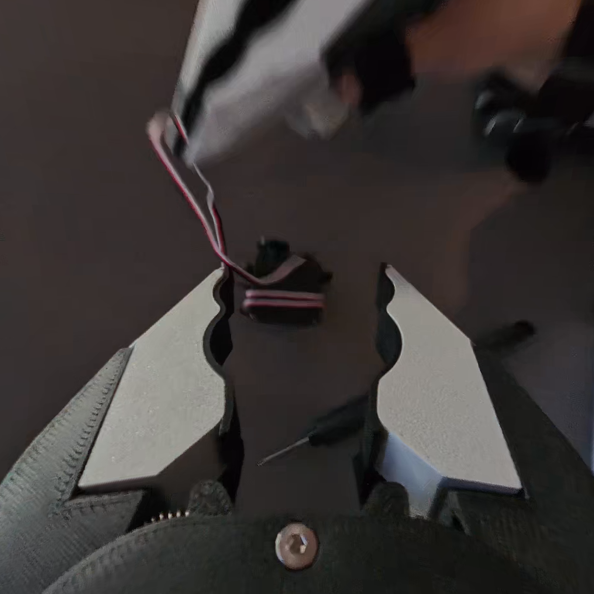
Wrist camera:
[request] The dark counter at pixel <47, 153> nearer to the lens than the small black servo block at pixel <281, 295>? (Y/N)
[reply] N.
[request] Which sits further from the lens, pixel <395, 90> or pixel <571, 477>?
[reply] It would be pixel <395, 90>.
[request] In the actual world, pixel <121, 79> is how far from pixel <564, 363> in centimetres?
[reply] The distance is about 36 centimetres.
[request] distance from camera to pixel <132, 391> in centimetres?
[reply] Its depth is about 8 centimetres.
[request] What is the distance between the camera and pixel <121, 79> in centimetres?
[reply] It's roughly 24 centimetres from the lens.
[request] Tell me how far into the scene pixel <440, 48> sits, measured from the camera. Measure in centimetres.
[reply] 17 centimetres from the camera.
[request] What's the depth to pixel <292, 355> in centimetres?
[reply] It's roughly 22 centimetres from the lens.
